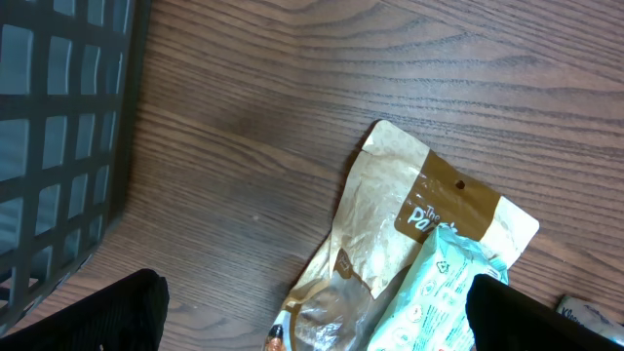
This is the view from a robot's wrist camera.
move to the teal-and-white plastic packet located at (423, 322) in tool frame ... 7.6 cm to the right, then 11.1 cm down, then 7.8 cm forward
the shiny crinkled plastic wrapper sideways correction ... 6.6 cm to the right
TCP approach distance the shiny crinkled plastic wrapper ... 12.1 cm
